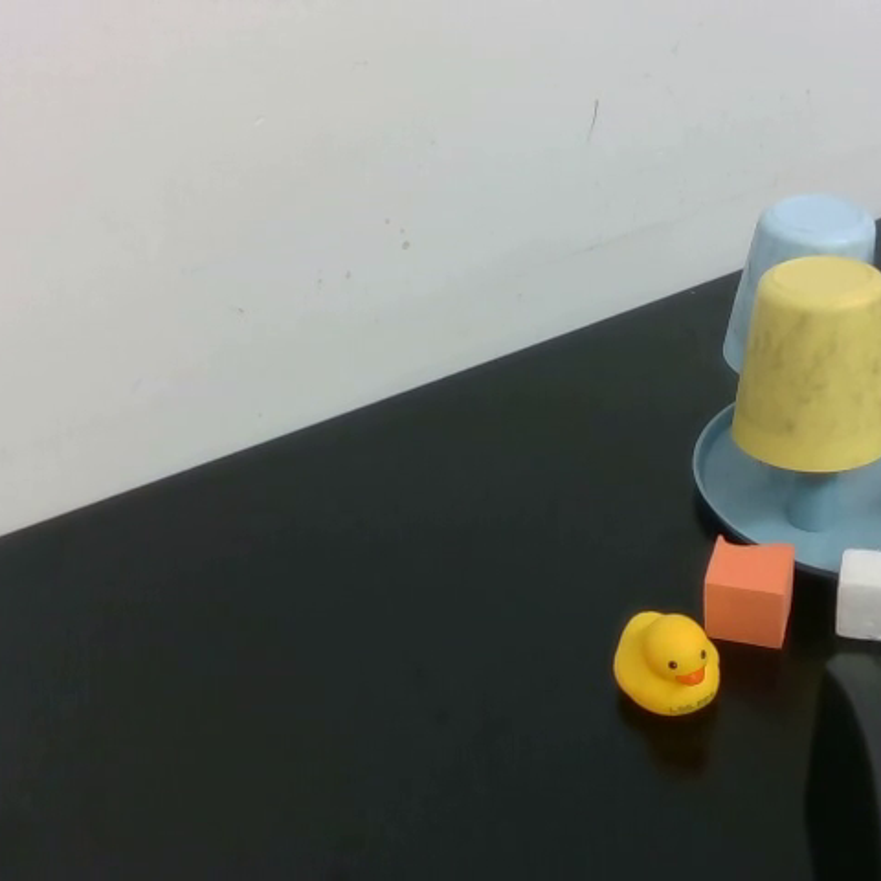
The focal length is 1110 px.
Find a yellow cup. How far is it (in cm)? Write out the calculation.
Pixel: (815, 399)
Edge pixels: (814, 257), (814, 472)
Size in pixels = 472 - 257 = 215 px
Physical size ~ 10.9 cm
Distance from the camera = focal length * physical size / size in pixels = 1110 * 10.9 / 215 = 56.3 cm
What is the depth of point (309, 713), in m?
0.54
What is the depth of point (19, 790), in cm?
51.5
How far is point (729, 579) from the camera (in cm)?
54.3
